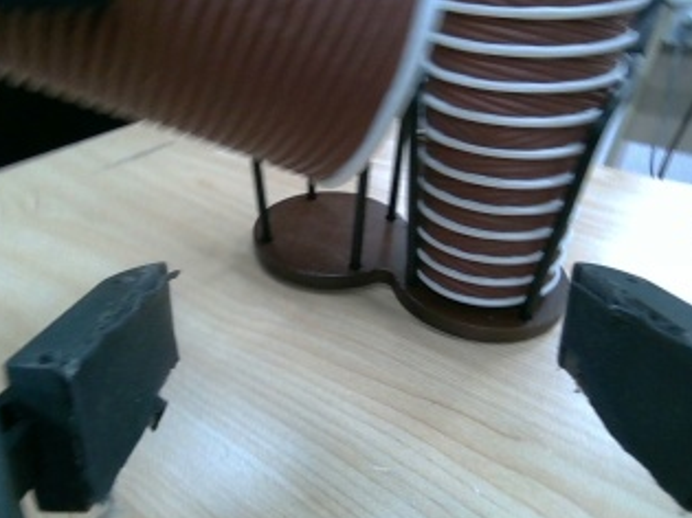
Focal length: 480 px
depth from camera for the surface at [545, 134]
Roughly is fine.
8 in or so.
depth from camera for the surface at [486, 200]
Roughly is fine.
9 in or so.
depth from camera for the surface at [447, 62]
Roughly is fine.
8 in or so.
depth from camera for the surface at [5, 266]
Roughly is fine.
12 in or so.
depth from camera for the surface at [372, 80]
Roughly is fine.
4 in or so.
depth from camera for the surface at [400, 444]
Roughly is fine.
8 in or so.
